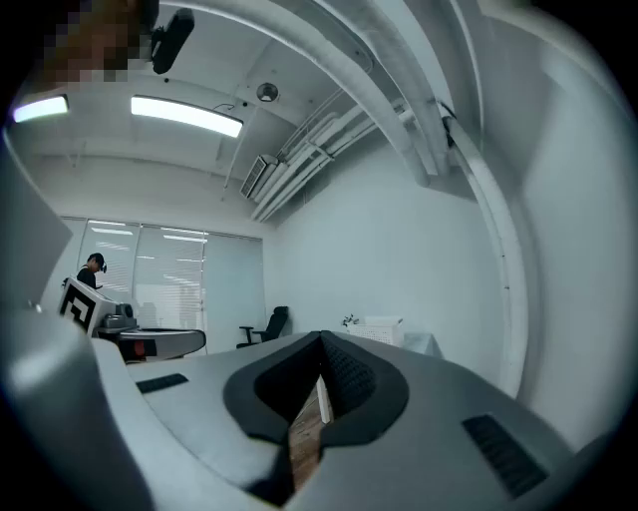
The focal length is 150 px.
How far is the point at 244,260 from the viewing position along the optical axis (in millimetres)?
2624

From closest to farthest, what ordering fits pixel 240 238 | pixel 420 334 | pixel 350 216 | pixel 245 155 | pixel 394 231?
1. pixel 420 334
2. pixel 394 231
3. pixel 350 216
4. pixel 245 155
5. pixel 240 238

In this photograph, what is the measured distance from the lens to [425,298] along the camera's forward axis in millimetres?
1043

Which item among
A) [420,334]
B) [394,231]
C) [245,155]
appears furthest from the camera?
[245,155]

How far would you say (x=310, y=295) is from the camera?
209.5 cm

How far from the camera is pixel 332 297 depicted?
1.791 metres

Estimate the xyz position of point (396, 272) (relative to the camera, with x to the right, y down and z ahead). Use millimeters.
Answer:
(676, 151, 1253)

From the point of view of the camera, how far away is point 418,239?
1.130m

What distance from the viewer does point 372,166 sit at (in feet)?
4.946

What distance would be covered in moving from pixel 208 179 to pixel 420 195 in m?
3.445

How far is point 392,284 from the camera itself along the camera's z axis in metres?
1.266

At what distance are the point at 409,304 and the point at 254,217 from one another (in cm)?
284.9

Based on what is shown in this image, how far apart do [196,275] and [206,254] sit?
1.325ft

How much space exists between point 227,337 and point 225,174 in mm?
2969

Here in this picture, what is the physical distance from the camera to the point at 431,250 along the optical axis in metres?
1.046

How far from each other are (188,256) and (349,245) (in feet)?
8.239

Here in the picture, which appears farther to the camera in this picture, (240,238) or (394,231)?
(240,238)

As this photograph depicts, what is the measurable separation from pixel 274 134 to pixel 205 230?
1.938 metres

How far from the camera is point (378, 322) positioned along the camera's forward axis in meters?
1.095

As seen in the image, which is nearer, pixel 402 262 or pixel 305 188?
pixel 402 262

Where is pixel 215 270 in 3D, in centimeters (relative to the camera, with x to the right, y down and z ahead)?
(-176.6, 25.6, 226.9)

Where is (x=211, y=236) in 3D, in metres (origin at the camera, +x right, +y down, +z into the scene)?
(-1.899, -0.350, 2.320)

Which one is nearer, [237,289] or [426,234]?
[426,234]
